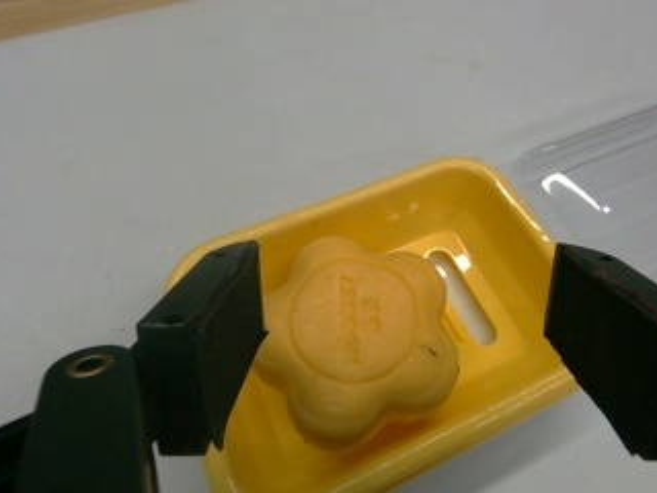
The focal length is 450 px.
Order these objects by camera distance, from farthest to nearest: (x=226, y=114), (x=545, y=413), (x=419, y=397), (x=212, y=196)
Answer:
(x=226, y=114) → (x=212, y=196) → (x=545, y=413) → (x=419, y=397)

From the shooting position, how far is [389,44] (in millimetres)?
256

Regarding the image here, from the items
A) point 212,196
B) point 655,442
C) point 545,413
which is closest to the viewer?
point 655,442

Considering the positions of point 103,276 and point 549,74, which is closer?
point 103,276

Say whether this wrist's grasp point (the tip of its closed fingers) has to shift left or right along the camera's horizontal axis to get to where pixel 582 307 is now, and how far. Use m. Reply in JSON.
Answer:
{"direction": "right", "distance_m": 0.030}

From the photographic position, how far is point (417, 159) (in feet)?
0.702

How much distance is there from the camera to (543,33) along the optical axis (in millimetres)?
260

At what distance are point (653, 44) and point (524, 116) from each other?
0.112m

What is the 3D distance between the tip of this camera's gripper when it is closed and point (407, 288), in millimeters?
21

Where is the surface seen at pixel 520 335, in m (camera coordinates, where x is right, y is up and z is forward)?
(0.071, -0.033, 0.160)

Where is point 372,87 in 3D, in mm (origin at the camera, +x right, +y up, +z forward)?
(24, 86, 239)

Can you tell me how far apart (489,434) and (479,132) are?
0.499 ft

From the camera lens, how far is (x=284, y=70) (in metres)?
0.246

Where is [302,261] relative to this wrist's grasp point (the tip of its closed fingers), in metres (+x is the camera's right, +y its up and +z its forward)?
(-0.026, 0.002, 0.030)

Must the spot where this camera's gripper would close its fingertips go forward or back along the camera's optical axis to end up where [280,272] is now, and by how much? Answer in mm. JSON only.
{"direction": "forward", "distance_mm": 55}

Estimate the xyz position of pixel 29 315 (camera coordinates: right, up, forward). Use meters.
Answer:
(-0.116, -0.027, 0.181)

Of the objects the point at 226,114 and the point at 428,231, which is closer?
the point at 428,231

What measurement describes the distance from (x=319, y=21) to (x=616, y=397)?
25.9 centimetres

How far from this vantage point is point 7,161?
0.219 m

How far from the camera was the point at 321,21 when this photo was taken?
26.8cm

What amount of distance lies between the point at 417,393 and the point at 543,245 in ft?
0.230

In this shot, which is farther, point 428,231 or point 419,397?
point 428,231

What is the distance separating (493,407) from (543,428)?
0.045 m

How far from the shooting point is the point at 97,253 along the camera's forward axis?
0.634 feet

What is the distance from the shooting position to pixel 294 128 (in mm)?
225

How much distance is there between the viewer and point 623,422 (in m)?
0.071

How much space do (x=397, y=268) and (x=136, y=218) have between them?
0.126 metres
